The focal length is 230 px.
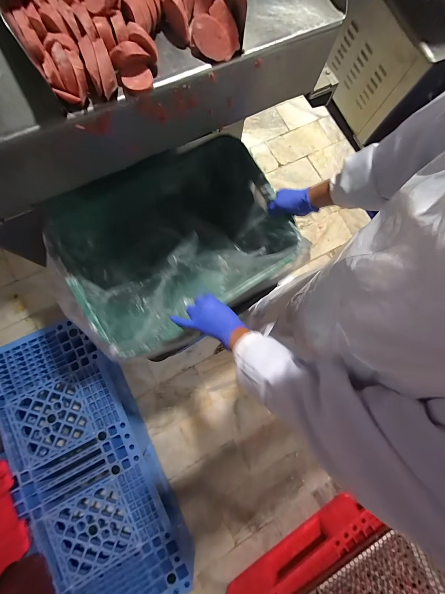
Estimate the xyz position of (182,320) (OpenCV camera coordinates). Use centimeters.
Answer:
(-8.4, 5.0, 49.3)

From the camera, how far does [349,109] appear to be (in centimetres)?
132.0

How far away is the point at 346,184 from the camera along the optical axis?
0.421 meters

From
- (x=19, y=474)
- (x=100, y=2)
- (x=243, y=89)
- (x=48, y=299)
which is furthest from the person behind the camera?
(x=48, y=299)

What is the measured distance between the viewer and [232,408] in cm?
115.6

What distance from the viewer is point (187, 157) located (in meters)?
0.572

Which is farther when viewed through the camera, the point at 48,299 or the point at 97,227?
the point at 48,299

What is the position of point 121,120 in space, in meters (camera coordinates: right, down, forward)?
(-0.137, -0.241, 0.318)

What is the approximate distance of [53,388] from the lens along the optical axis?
98.6 cm

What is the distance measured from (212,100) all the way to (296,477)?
142.5 centimetres

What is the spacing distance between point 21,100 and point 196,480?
1348mm

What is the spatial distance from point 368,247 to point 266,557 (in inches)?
55.26

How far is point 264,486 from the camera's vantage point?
3.528 ft

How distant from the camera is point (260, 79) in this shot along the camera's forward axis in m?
0.372

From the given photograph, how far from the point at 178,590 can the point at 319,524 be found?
627mm

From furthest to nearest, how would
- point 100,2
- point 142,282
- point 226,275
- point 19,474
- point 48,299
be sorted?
point 48,299 → point 19,474 → point 226,275 → point 142,282 → point 100,2

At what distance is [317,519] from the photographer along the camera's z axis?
1.042 meters

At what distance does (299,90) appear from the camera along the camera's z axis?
0.421m

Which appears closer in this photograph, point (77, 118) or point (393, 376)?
point (393, 376)

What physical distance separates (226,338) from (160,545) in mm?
987

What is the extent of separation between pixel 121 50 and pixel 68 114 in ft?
0.317

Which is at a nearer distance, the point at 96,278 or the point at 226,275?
the point at 96,278

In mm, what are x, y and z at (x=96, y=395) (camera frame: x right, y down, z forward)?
(-532, 418, 986)
